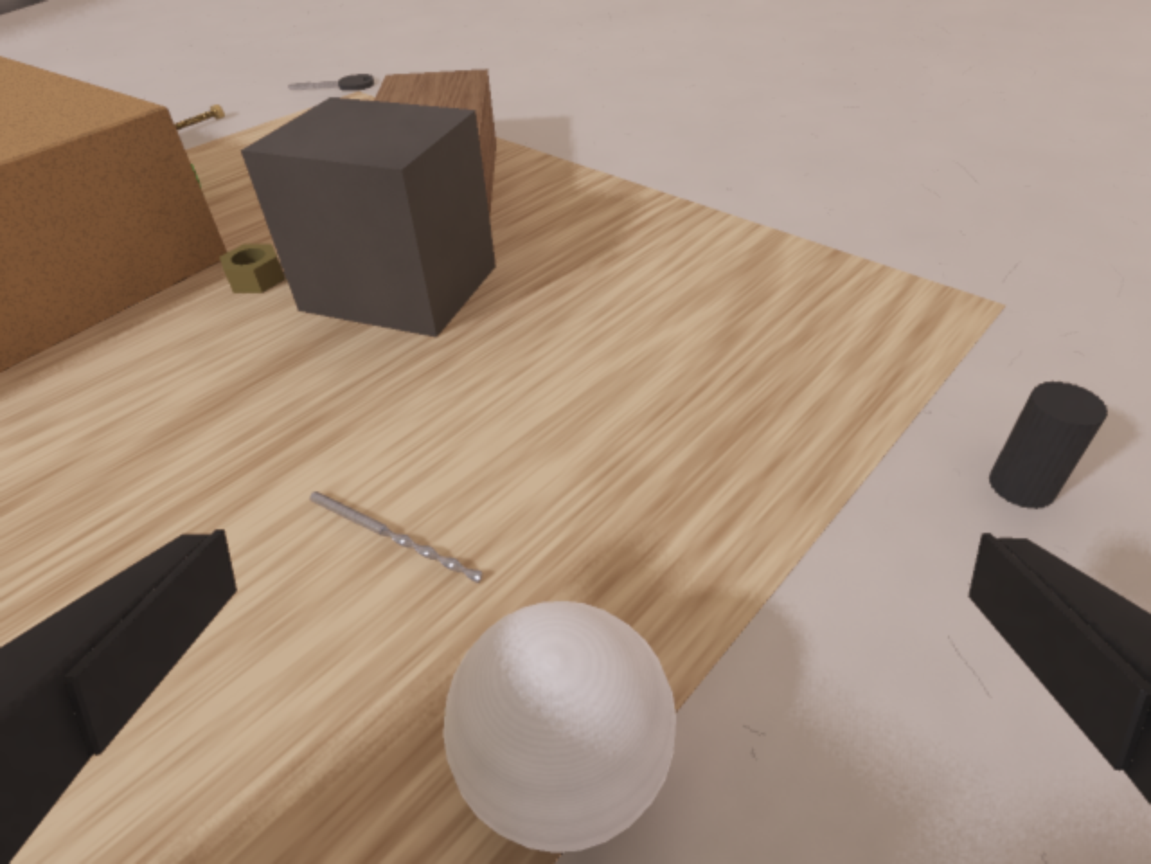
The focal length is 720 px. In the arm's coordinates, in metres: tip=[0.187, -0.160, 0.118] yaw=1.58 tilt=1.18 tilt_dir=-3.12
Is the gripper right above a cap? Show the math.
Cap: at (1047, 443)
Going straight down, the gripper lands at: (599, 628)
Gap right in the image: about 0.104 m
Gap up in the image: about 0.059 m
Image right, in the arm's axes = (cos(yaw), sin(yaw)) = (cos(1.58), sin(1.58)) = (-0.009, 1.000)
Image up, in the arm's axes = (-sin(yaw), cos(yaw)) = (-1.000, -0.009)
Move = gap right * image right + gap up * image up = 0.104 * (-0.009, 1.000) + 0.059 * (-1.000, -0.009) = (-0.060, 0.103) m
Target = tip + move = (0.187, -0.160) + (-0.060, 0.103) = (0.127, -0.057) m
Distance to move = sqrt((-0.060)^2 + 0.103^2) = 0.119 m
Lined up (within 0.02 m)? 0.119 >= 0.02, so no
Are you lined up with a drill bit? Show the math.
Drill bit: at (392, 535)
Going straight down, the gripper lands at: (599, 628)
Gap right in the image: about -0.053 m
Gap up in the image: about 0.047 m
Image right, in the arm's axes = (cos(yaw), sin(yaw)) = (cos(1.58), sin(1.58)) = (-0.009, 1.000)
Image up, in the arm's axes = (-sin(yaw), cos(yaw)) = (-1.000, -0.009)
Move = gap right * image right + gap up * image up = -0.053 * (-0.009, 1.000) + 0.047 * (-1.000, -0.009) = (-0.047, -0.053) m
Target = tip + move = (0.187, -0.160) + (-0.047, -0.053) = (0.140, -0.213) m
Distance to move = sqrt((-0.047)^2 + (-0.053)^2) = 0.071 m
Lined up (within 0.02 m)? 0.071 >= 0.02, so no
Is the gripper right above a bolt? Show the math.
Bolt: at (196, 119)
Going straight down, the gripper lands at: (599, 628)
Gap right in the image: about -0.225 m
Gap up in the image: about 0.340 m
Image right, in the arm's axes = (cos(yaw), sin(yaw)) = (cos(1.58), sin(1.58)) = (-0.009, 1.000)
Image up, in the arm's axes = (-sin(yaw), cos(yaw)) = (-1.000, -0.009)
Move = gap right * image right + gap up * image up = -0.225 * (-0.009, 1.000) + 0.340 * (-1.000, -0.009) = (-0.338, -0.228) m
Target = tip + move = (0.187, -0.160) + (-0.338, -0.228) = (-0.151, -0.388) m
Distance to move = sqrt((-0.338)^2 + (-0.228)^2) = 0.408 m
Lined up (within 0.02 m)? 0.408 >= 0.02, so no
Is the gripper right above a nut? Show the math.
Nut: at (254, 274)
Going straight down, the gripper lands at: (599, 628)
Gap right in the image: about -0.127 m
Gap up in the image: about 0.164 m
Image right, in the arm's axes = (cos(yaw), sin(yaw)) = (cos(1.58), sin(1.58)) = (-0.009, 1.000)
Image up, in the arm's axes = (-sin(yaw), cos(yaw)) = (-1.000, -0.009)
Move = gap right * image right + gap up * image up = -0.127 * (-0.009, 1.000) + 0.164 * (-1.000, -0.009) = (-0.163, -0.128) m
Target = tip + move = (0.187, -0.160) + (-0.163, -0.128) = (0.024, -0.288) m
Distance to move = sqrt((-0.163)^2 + (-0.128)^2) = 0.207 m
Lined up (within 0.02 m)? 0.207 >= 0.02, so no
